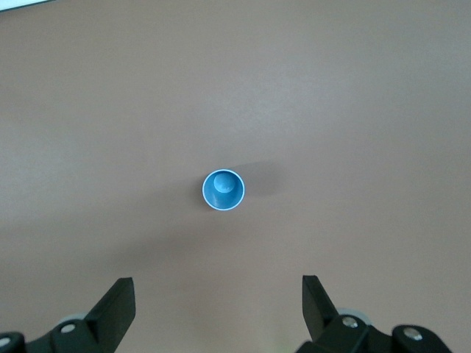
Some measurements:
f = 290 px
### How wide should I open the fingers to get around the light-blue cup at (223,187)? (in m)
0.089

### Estimate the distance between the camera and the light-blue cup at (223,187). (in m)
0.614

